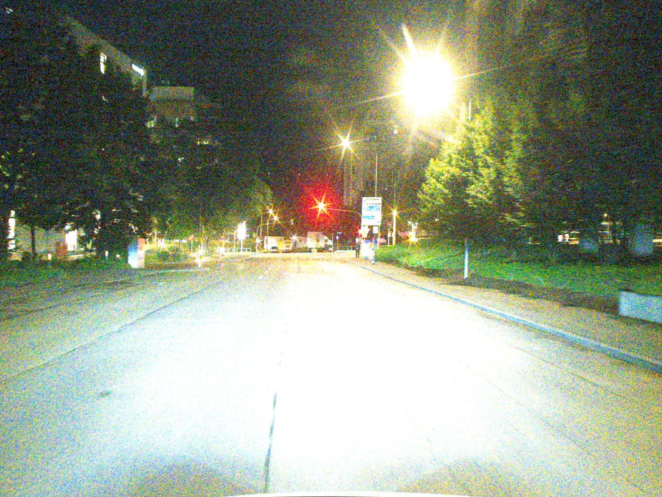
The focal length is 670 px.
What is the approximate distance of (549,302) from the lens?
18087mm

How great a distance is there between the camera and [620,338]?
11.0 m

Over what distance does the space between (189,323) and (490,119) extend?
1577 cm

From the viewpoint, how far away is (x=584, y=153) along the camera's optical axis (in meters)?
17.7

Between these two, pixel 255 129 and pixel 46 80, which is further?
pixel 255 129

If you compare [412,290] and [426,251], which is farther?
[426,251]

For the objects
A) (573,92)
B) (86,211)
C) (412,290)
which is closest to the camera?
(573,92)

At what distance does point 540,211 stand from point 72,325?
45.5 feet

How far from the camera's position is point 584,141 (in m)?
16.0

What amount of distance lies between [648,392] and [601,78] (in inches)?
383

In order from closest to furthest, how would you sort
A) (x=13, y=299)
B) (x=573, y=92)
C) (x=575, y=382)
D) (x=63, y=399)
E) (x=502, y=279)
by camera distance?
(x=63, y=399)
(x=575, y=382)
(x=13, y=299)
(x=573, y=92)
(x=502, y=279)

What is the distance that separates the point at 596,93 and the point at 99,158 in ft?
52.1

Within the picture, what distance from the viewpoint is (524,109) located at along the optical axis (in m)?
20.1

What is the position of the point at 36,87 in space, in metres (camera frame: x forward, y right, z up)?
(21.92, -9.75, 5.06)

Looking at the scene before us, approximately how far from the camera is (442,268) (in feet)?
120

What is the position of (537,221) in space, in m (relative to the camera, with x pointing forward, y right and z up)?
(21.66, 6.67, 0.83)

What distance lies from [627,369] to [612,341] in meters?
2.02

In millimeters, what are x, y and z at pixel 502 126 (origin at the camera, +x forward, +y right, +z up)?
(24213, 6203, 4195)

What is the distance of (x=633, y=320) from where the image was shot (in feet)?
44.7

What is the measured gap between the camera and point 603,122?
14.9m

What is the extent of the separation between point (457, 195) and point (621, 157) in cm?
1262

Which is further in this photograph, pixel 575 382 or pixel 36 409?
pixel 575 382

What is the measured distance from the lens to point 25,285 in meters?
20.6
